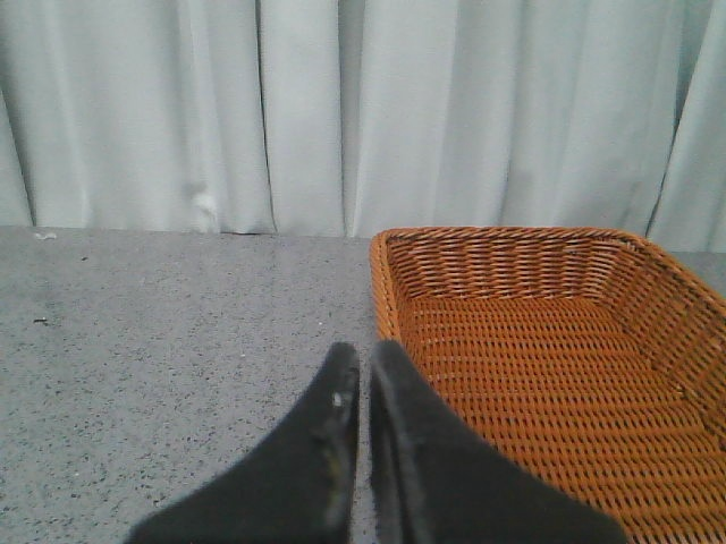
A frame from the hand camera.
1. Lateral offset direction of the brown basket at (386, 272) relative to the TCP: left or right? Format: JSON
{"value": "right"}
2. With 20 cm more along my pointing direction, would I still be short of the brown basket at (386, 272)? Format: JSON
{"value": true}
